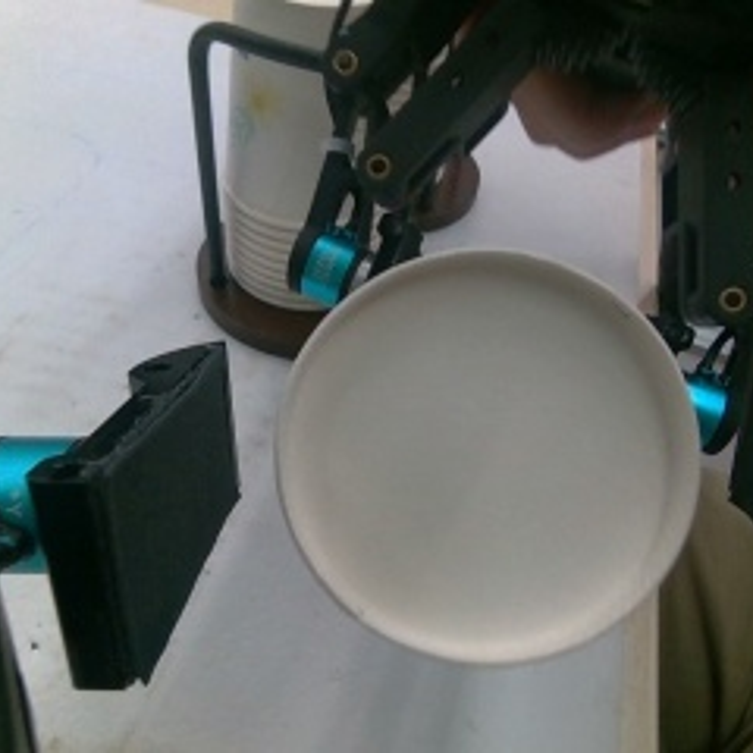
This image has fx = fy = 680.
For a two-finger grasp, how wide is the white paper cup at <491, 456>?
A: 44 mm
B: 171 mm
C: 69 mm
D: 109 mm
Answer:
C
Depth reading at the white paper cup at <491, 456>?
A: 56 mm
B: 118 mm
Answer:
B
